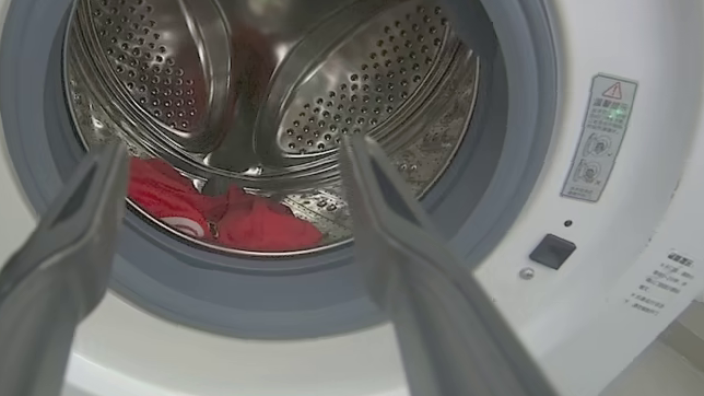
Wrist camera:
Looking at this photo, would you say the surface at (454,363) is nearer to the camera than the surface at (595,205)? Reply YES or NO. YES.
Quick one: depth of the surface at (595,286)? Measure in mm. 405
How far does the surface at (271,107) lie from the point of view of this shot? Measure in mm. 728
